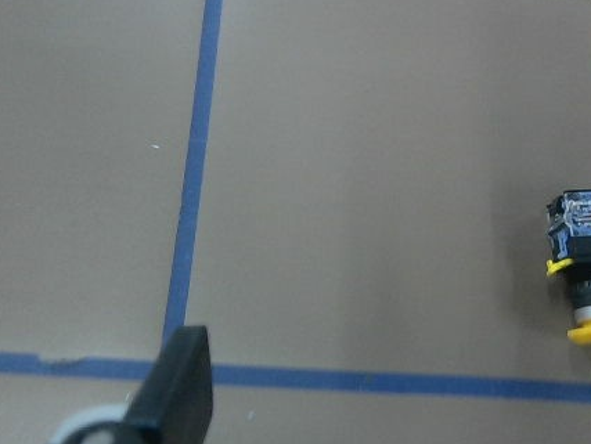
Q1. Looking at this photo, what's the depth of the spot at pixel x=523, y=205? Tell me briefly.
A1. About 351 mm from the camera.

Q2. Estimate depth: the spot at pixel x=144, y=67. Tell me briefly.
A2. Depth: 366 mm.

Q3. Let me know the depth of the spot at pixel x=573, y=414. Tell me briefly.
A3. I'd estimate 328 mm.

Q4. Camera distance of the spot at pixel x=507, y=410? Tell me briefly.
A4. Its depth is about 329 mm.

